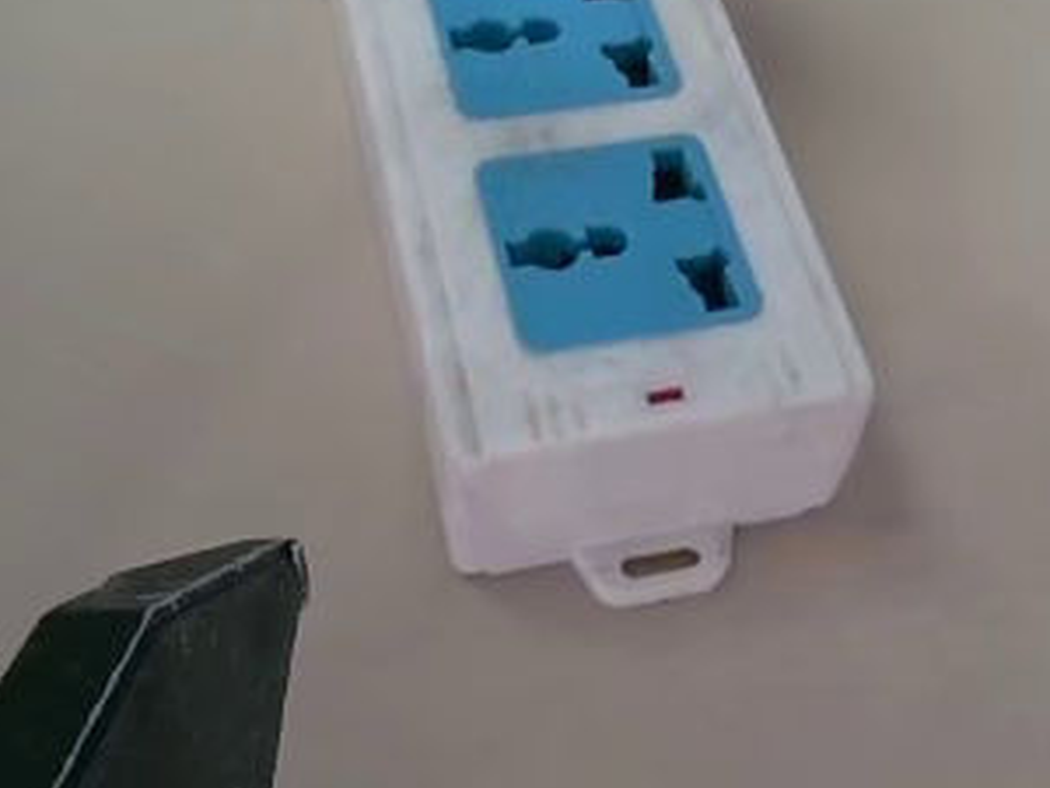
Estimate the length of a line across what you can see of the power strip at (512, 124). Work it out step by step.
Real size: about 5.6 cm
Edges: (371, 154), (748, 75)
Size in the image = sqrt((748 - 371)^2 + (154 - 75)^2) = 385 px
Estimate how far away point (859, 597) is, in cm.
19.6
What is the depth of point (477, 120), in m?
0.193
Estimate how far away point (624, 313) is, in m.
0.178
